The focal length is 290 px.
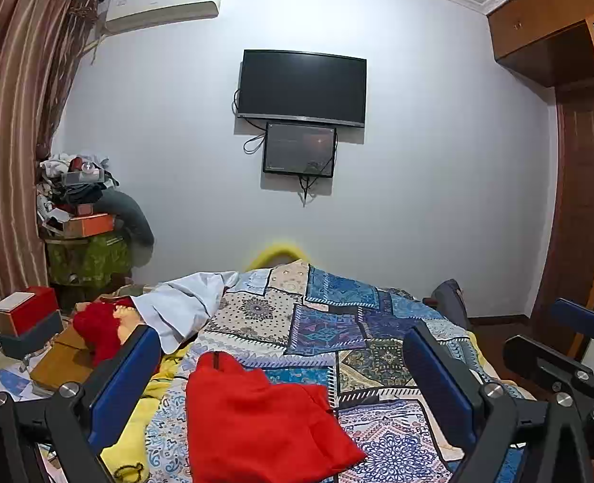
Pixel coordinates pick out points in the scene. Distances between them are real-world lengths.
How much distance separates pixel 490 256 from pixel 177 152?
2323 millimetres

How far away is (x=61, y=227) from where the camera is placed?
1222 mm

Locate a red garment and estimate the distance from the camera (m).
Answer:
[261,429], 0.400 m

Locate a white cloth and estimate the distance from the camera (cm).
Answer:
(184,304), 82.4 cm

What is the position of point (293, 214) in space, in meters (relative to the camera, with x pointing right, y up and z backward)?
(-0.018, 0.167, -1.779)

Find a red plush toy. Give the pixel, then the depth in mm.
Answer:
[99, 323], 573 mm

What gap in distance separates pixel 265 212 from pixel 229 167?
355 millimetres

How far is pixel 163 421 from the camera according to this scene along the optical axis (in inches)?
14.99

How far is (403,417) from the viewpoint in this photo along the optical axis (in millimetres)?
451

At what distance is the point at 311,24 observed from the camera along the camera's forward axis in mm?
1507

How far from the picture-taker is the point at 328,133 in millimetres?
1609

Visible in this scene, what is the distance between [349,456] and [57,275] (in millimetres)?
1784

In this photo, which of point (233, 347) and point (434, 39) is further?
point (434, 39)

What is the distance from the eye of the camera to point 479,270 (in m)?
1.89

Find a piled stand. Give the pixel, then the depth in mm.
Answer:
(84, 233), 1202 mm

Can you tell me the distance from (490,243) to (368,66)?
1.51 meters

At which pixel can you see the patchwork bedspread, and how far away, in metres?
[381,457], 0.360 metres

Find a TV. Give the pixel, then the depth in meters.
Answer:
(302, 85), 1.551 meters

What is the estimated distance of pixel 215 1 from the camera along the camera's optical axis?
1.35m

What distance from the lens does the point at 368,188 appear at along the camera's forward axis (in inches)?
69.02

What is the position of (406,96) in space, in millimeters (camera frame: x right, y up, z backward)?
(716, 929, -1624)

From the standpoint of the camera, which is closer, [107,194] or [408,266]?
[107,194]

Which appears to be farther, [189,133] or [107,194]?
[189,133]
